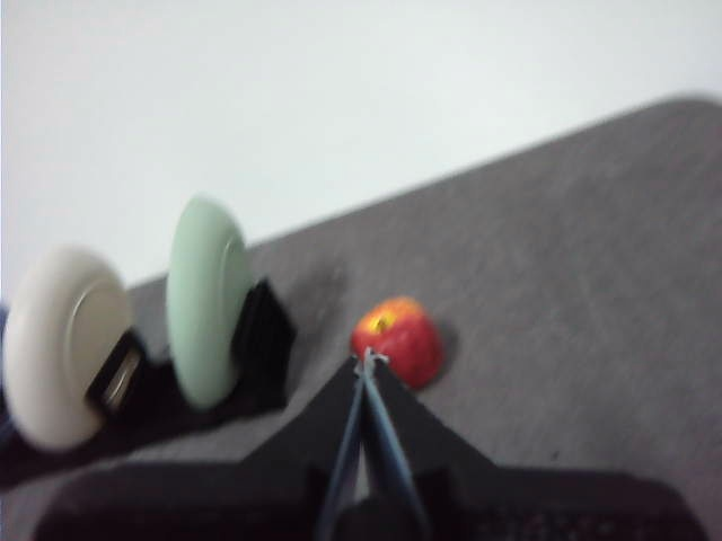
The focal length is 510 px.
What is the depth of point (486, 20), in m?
0.687
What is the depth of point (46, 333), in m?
0.421
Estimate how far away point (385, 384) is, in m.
0.111
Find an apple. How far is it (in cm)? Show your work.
Pixel: (399, 331)
Opposite edges: (363, 316), (441, 359)
Size in pixels = √((441 − 363)² + (359 − 316)²) = 89 px
Actual size ≈ 7.4 cm
Depth = focal length × actual size ÷ size in pixels = 510 × 7.4 ÷ 89 = 42.4 cm
